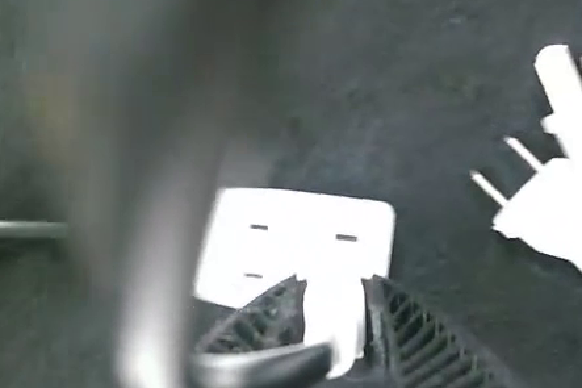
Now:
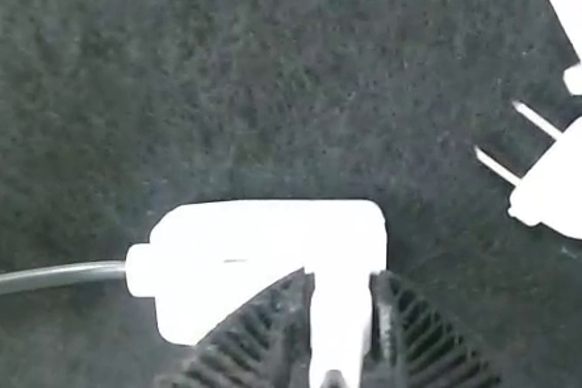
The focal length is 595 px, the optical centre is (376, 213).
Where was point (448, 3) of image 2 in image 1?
[461, 60]
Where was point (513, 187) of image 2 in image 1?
[500, 207]
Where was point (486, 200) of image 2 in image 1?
[478, 215]
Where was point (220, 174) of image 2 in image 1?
[261, 168]
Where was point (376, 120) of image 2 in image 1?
[395, 143]
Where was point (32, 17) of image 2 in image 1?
[133, 30]
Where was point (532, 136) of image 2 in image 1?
[519, 166]
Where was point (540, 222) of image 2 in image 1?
[518, 238]
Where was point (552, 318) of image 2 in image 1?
[522, 328]
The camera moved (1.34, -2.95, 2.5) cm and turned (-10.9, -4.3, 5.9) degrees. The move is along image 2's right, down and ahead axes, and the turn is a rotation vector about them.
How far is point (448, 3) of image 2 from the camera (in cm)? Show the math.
In image 1: (461, 60)
Lens distortion: small
Without the rotation = (461, 60) rotated by (10.9, 4.3, -5.9) degrees = (491, -83)
Disparity in y = -83 - 3 = -86 px
Pixels from centre = -83 - 213 = -296 px
Depth = (focal length × move down - pixels from centre × move ahead) / disparity = (595 × (-2.95) - (-296) × 2.5) / (-86) = (-1755.25 - (-740)) / (-86) = -1015.25 / (-86) = 11.8 cm
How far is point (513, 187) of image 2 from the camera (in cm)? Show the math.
In image 1: (500, 207)
Lens distortion: small
Without the rotation = (500, 207) rotated by (10.9, 4.3, -5.9) degrees = (544, 75)
Disparity in y = 75 - 187 = -112 px
Pixels from centre = 75 - 213 = -138 px
Depth = (focal length × move down - pixels from centre × move ahead) / disparity = (595 × (-2.95) - (-138) × 2.5) / (-112) = (-1755.25 - (-345)) / (-112) = -1410.25 / (-112) = 12.6 cm
